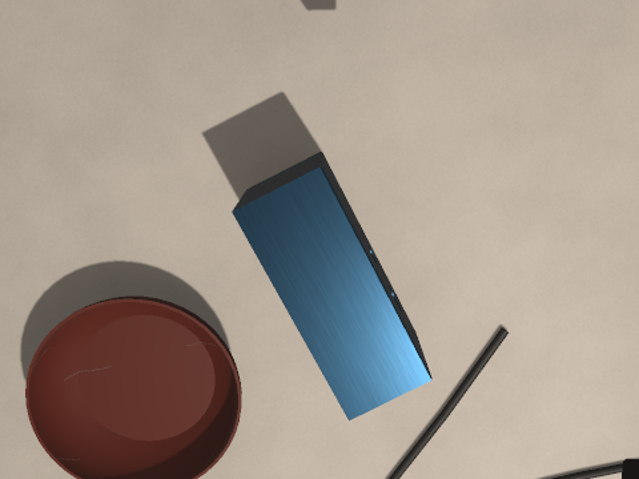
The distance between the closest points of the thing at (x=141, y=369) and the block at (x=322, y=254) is 3.0 cm.
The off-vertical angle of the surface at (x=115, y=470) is 27°.
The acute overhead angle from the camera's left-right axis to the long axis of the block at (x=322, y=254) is 62°.
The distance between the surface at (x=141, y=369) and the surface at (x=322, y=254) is 9.5 cm.
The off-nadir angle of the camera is 13°.
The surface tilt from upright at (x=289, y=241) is 90°.
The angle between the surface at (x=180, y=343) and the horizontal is 0°.
